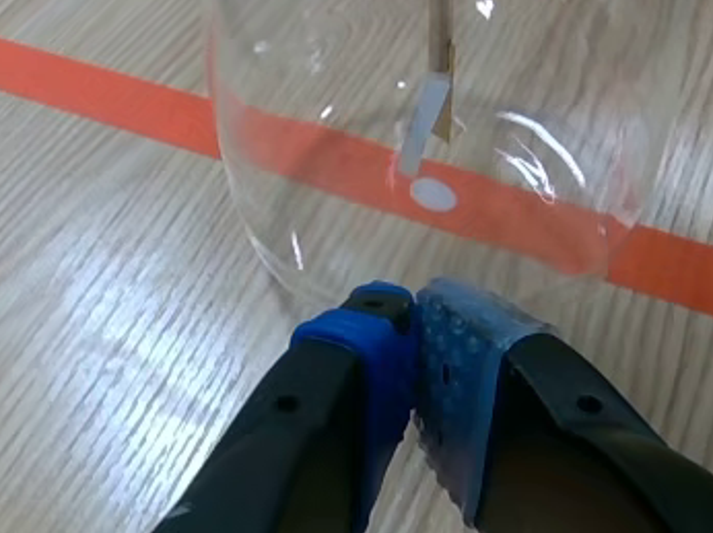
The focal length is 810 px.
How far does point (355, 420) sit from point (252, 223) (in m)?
0.094

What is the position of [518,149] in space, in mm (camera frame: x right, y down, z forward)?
(43, -31, 216)

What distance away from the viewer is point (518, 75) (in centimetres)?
23.4

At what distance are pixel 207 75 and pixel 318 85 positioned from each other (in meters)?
0.035

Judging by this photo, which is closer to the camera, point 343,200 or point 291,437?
point 291,437

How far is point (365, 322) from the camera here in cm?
13.1

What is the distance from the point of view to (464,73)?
0.236 m

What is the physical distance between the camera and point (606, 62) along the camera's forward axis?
0.771ft

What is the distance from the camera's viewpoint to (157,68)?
0.246 meters

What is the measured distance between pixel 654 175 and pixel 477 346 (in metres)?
0.110

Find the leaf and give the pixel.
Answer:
(423, 126)

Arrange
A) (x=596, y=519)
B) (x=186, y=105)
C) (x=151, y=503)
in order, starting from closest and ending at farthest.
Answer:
1. (x=596, y=519)
2. (x=151, y=503)
3. (x=186, y=105)

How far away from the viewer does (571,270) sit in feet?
0.626

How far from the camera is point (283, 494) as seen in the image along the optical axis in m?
0.089

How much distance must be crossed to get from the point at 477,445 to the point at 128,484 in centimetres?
8.1

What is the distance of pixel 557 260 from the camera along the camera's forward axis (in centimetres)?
19.2

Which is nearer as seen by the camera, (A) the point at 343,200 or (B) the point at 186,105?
(A) the point at 343,200

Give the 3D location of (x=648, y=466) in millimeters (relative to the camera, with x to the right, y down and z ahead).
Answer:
(34, 23, 93)
